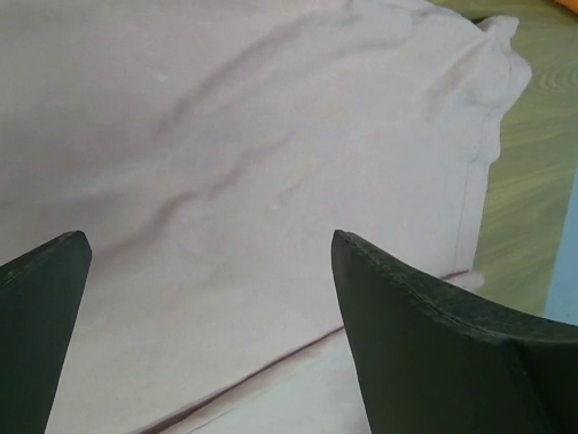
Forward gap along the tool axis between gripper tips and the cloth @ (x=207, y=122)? Around 79 mm
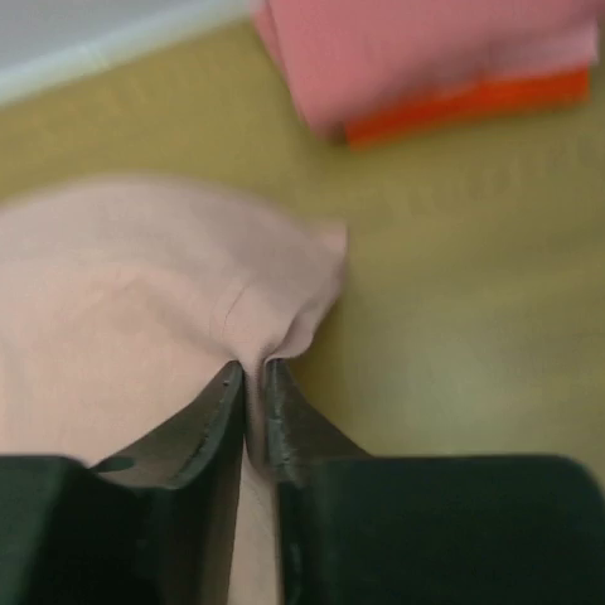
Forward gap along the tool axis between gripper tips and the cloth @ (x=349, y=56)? Around 358 mm
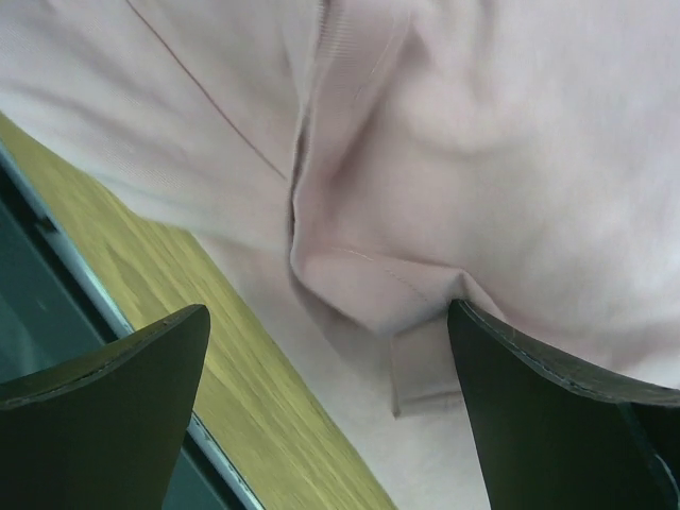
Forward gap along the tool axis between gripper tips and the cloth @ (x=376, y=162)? Around 35 mm
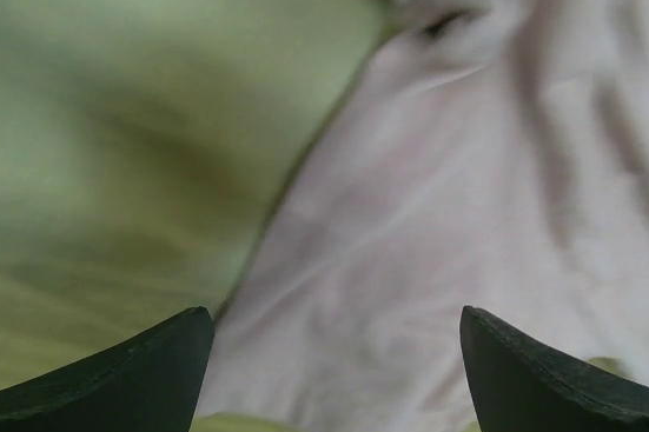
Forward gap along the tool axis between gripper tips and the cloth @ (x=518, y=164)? Around 84 mm
